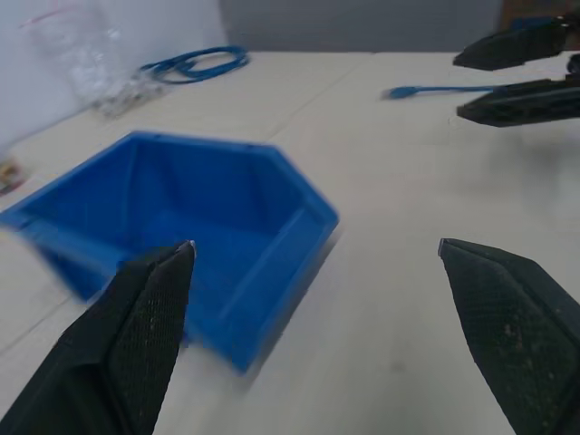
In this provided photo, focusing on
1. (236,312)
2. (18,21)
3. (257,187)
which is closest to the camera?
(236,312)

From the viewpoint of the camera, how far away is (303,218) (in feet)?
0.71

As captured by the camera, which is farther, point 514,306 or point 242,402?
point 242,402

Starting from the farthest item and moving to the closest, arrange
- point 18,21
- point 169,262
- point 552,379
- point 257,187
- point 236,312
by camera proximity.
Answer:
1. point 18,21
2. point 257,187
3. point 236,312
4. point 169,262
5. point 552,379

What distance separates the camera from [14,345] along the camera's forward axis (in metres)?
0.25

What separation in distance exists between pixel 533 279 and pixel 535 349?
13 mm

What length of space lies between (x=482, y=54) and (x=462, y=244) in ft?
0.97

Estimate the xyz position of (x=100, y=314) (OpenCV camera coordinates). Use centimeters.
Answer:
(-3.5, 1.7, 6.4)

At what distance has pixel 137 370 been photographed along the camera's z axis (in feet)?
0.21

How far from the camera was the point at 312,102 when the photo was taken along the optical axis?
1.708 feet

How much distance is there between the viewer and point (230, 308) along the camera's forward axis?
0.542 feet

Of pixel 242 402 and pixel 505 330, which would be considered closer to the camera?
pixel 505 330

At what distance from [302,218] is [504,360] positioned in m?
0.15

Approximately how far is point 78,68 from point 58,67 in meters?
0.03

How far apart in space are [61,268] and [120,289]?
21.6 centimetres

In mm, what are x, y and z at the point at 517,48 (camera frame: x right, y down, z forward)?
(187, -141, 290)

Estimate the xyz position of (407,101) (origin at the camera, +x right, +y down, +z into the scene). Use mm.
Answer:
(152, -152, 462)

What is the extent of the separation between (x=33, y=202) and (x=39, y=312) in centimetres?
9.0

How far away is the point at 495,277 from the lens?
0.07 metres

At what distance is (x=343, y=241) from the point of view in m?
0.27

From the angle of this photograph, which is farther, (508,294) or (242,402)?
(242,402)

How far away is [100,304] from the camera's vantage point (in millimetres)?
67

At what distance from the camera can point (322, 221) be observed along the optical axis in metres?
0.23
